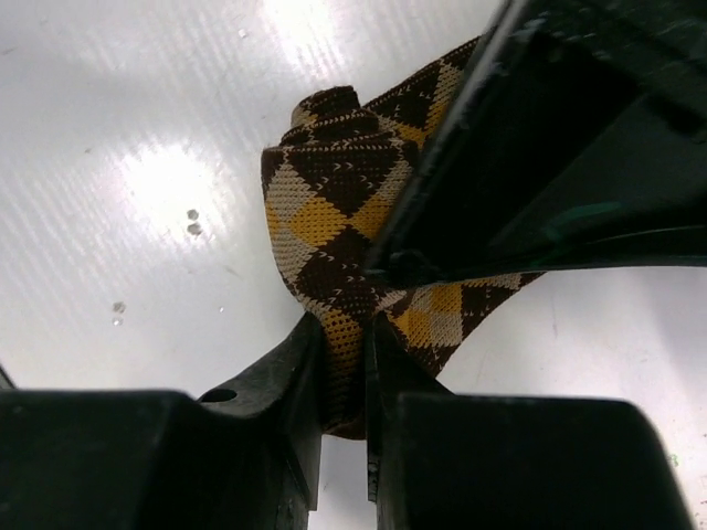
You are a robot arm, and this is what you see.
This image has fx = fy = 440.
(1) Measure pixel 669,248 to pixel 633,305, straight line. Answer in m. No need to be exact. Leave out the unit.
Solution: 0.10
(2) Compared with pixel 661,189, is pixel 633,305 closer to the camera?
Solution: no
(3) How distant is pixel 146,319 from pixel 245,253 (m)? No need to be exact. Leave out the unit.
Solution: 0.04
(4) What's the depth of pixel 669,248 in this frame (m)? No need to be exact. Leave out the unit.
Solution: 0.09
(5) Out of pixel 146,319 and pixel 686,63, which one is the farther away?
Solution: pixel 146,319
